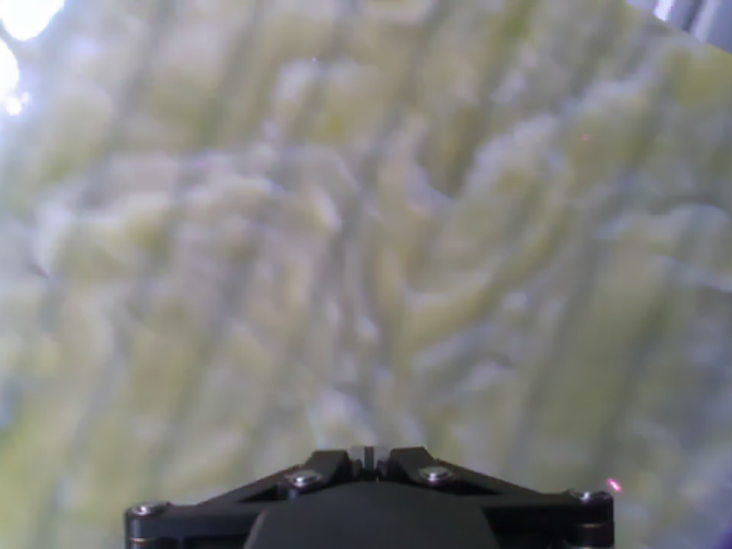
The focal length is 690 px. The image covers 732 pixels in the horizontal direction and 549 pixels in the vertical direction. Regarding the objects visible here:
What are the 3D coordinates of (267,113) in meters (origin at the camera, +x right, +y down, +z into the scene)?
(-0.049, -0.079, 0.341)

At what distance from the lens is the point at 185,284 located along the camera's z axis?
1.121 ft

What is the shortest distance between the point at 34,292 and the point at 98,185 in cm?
6.0

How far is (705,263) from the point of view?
34.6 cm

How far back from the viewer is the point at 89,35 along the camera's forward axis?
33.9 centimetres

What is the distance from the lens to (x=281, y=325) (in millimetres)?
343

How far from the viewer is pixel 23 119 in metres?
0.339

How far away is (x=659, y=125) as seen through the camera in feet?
1.130

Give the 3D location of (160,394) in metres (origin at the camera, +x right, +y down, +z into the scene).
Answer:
(-0.101, 0.059, 0.342)

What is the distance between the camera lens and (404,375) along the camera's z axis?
344 millimetres

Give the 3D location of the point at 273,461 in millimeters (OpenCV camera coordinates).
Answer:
(-46, 92, 343)

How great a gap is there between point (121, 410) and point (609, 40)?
0.304 meters

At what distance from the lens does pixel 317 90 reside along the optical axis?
341 mm

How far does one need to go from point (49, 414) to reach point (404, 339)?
0.580 ft

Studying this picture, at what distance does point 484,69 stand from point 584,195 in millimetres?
81

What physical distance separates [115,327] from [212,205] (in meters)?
0.076

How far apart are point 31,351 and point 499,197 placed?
242mm

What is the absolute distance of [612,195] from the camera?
0.345 m
